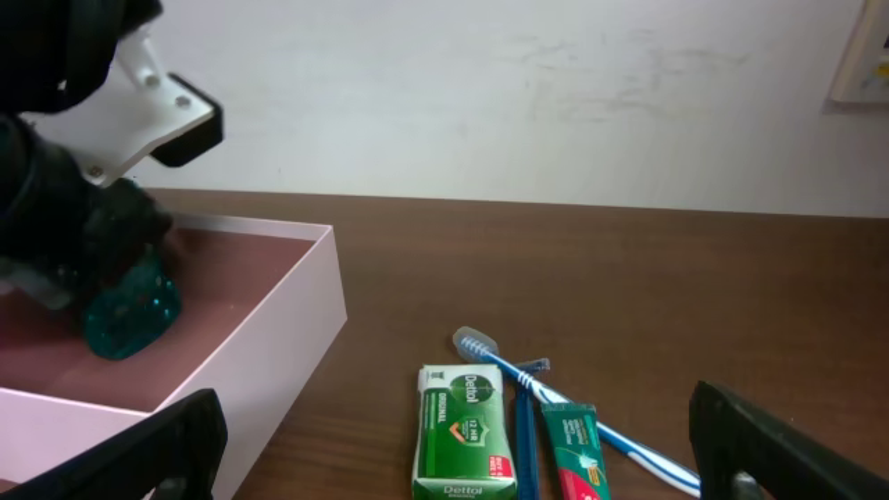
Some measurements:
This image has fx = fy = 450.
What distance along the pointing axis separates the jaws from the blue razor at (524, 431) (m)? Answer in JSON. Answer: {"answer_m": 0.132}
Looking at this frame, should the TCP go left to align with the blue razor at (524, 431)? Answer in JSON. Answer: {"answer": false}
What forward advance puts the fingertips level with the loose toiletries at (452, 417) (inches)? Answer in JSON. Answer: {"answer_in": 5.0}
